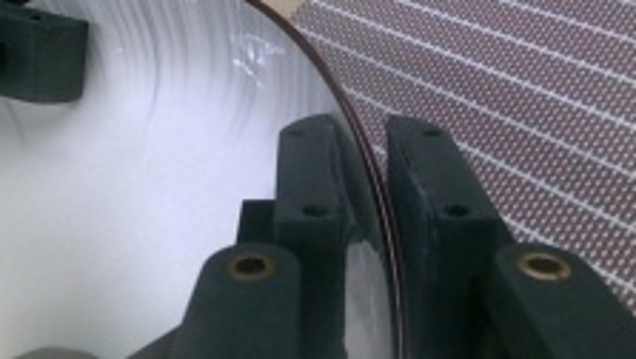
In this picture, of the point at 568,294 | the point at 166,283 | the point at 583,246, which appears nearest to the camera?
the point at 568,294

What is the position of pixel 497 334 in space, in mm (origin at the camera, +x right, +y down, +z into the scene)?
(21, 18, 74)

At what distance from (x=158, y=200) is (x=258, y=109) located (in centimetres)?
4.5

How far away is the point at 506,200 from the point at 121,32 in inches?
4.34

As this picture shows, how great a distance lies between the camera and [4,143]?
0.182 metres

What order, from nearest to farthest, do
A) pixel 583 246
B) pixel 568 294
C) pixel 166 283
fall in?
pixel 568 294 → pixel 583 246 → pixel 166 283

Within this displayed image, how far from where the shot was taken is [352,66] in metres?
0.199

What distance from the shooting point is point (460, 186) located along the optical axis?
3.28 inches

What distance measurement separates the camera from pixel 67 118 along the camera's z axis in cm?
17.7

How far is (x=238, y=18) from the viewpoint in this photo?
5.51 inches

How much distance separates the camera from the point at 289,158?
0.298 ft

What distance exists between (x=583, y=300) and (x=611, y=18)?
13.8cm

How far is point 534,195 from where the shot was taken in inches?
6.19

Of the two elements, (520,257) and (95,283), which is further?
(95,283)

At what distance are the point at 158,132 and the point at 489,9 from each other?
10.8 cm

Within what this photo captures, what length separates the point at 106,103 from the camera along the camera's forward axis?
0.173m

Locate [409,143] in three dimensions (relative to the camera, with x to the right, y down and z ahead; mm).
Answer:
(14, -6, 95)

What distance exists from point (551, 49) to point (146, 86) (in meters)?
0.115

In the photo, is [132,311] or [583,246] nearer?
[583,246]

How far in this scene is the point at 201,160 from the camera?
166mm

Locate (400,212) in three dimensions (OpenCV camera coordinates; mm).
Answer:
(12, 5, 90)

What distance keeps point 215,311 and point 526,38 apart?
14.9 cm

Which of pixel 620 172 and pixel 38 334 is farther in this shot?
pixel 38 334
